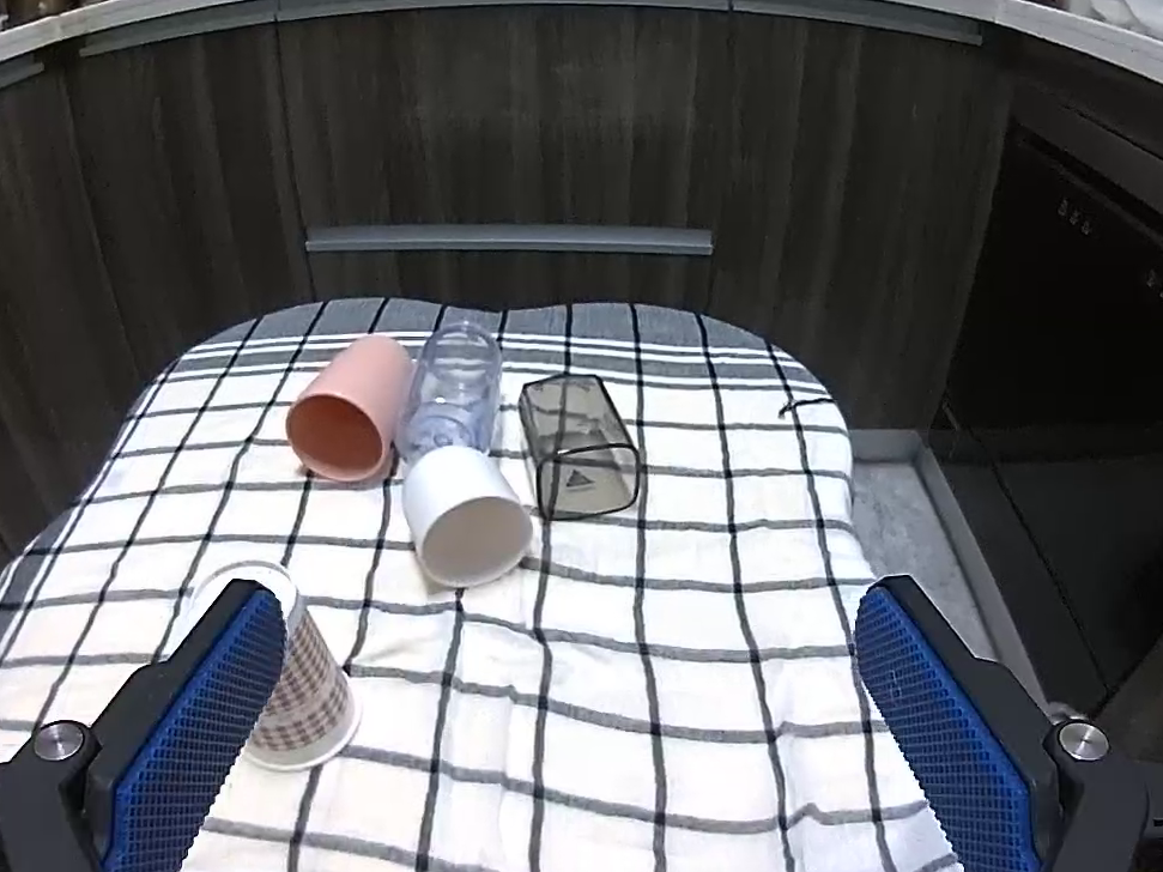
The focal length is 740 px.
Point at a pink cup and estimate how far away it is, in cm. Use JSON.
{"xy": [341, 424], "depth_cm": 51.2}
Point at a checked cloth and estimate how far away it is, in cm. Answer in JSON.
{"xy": [621, 846], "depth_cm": 29.1}
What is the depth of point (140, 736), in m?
0.07
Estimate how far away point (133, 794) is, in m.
0.06
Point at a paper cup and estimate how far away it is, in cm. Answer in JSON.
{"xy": [468, 521], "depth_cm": 40.3}
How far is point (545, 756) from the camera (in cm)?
33.1
